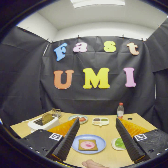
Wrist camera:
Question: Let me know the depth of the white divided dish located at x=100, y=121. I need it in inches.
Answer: 24.3 inches

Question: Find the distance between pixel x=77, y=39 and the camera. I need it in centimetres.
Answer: 113.3 centimetres

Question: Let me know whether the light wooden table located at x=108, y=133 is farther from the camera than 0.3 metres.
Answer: yes

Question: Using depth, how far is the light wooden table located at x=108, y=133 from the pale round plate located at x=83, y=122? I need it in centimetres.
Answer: 26.0 centimetres

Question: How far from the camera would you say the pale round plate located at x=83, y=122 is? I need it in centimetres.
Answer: 61.0 centimetres

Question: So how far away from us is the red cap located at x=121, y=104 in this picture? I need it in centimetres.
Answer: 56.6 centimetres

